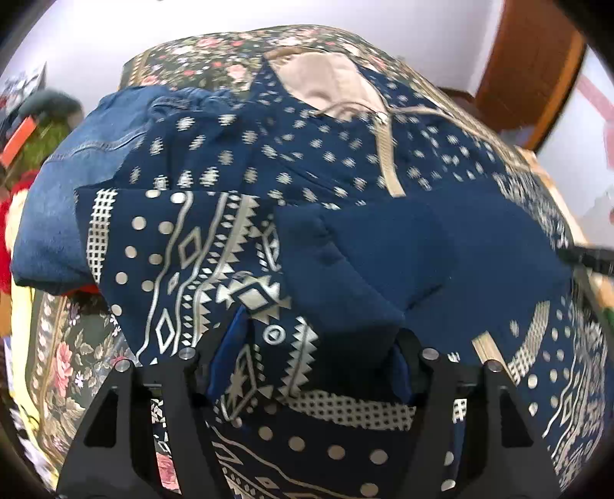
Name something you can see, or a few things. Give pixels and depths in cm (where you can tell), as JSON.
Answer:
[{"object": "wooden door", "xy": [530, 58]}, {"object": "navy garment", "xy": [215, 246], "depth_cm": 13.3}]

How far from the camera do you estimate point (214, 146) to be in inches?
5.31

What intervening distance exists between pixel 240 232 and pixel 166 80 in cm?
43.8

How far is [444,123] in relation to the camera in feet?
0.696

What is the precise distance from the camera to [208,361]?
7.1cm

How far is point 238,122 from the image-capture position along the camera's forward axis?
14.5 cm

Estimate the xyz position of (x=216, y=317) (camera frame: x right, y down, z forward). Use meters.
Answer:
(-0.049, 0.038, 0.116)

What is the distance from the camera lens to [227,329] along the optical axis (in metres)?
0.089

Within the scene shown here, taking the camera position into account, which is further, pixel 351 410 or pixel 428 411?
pixel 351 410

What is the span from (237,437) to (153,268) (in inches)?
4.33

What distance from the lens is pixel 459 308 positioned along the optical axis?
0.115 metres

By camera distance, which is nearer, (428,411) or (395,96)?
(428,411)

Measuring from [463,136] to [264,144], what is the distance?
0.220m

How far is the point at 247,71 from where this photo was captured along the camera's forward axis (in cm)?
38.7

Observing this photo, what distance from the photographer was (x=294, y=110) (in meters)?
0.225

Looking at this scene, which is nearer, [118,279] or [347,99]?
[118,279]

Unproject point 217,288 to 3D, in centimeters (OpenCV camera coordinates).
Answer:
(-4.9, 2.2, 11.9)

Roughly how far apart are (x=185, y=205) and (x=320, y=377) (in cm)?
11.8
